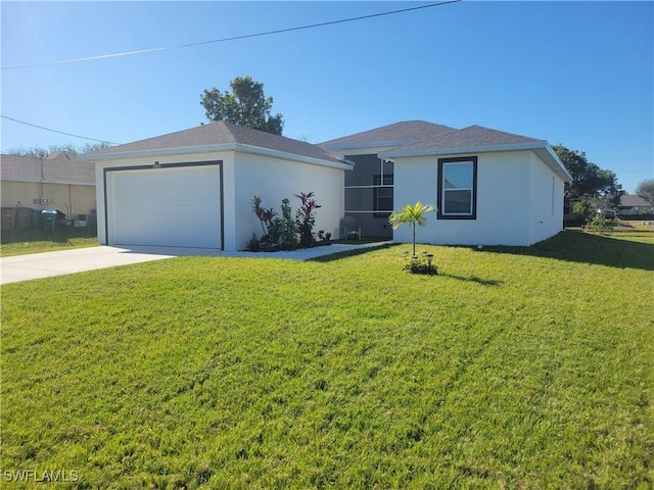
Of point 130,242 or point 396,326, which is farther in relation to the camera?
point 130,242

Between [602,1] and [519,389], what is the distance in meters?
9.61

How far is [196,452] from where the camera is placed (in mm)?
2977

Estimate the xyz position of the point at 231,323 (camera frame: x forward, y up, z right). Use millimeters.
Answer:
(5109, -924, -1130)

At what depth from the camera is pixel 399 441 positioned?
3.06 metres

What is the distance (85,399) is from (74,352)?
0.99 meters

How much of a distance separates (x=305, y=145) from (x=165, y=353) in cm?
1381

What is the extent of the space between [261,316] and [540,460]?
3344 millimetres

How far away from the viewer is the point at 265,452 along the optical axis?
117 inches

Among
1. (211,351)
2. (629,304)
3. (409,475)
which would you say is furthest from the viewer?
(629,304)

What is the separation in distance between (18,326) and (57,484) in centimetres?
317

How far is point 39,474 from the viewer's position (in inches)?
111

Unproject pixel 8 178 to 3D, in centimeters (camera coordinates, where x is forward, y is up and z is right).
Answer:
(1961, 304, -1445)

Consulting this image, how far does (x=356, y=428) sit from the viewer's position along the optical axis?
3.21 m

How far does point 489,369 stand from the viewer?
4.05 meters

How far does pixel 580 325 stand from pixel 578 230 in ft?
69.0

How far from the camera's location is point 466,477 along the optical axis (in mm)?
2707

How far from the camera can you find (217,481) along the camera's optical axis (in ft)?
8.91

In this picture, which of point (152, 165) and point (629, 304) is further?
point (152, 165)

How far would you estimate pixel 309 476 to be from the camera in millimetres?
2738

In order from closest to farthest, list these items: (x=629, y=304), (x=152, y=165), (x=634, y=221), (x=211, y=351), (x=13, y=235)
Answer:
(x=211, y=351) < (x=629, y=304) < (x=152, y=165) < (x=13, y=235) < (x=634, y=221)

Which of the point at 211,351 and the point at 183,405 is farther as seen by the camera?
the point at 211,351

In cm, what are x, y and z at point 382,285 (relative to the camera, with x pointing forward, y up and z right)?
(684, -64, 88)
